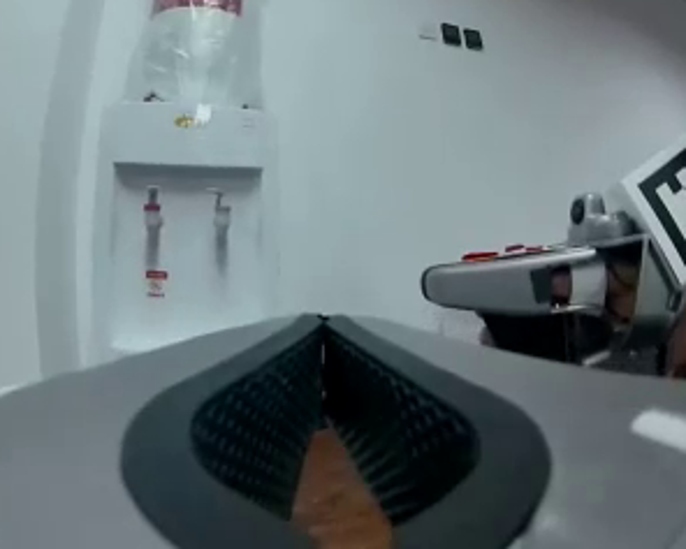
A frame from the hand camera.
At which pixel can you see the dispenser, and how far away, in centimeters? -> (186, 255), 56 cm
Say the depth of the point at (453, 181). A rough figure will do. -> 125 cm
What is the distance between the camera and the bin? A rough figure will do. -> I can't spot any bin.
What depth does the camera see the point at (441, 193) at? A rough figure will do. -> 123 cm
